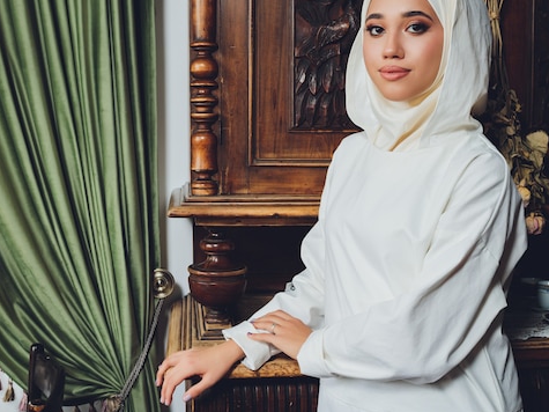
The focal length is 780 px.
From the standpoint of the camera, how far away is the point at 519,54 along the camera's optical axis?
1825mm

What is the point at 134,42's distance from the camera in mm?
2058

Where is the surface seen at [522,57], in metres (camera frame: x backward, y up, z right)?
(-1.83, 0.35, 0.58)

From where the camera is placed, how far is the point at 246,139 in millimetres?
1760

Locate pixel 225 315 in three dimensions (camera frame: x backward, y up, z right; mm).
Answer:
(-1834, -255, -114)

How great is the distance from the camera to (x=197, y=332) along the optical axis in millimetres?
1812

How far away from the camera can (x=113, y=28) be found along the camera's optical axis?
6.67 ft

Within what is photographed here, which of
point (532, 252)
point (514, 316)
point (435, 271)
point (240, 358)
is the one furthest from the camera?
point (532, 252)

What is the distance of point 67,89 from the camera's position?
2054 millimetres

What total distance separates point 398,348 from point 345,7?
817 millimetres

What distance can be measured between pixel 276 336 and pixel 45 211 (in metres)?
0.84

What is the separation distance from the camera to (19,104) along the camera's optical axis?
6.72 ft

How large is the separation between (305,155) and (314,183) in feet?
0.22

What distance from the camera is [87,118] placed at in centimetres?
205

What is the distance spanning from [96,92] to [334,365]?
106cm

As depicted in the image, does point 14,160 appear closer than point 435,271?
No

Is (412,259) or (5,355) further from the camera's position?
(5,355)

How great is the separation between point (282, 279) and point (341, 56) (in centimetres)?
73

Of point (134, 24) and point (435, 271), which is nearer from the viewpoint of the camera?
point (435, 271)

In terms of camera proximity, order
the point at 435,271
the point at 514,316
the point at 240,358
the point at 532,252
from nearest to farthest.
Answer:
the point at 435,271 → the point at 240,358 → the point at 514,316 → the point at 532,252

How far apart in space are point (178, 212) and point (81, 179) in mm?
495

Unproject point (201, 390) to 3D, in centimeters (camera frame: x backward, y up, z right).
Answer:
(-157, -37, -15)

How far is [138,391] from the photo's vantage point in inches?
84.5
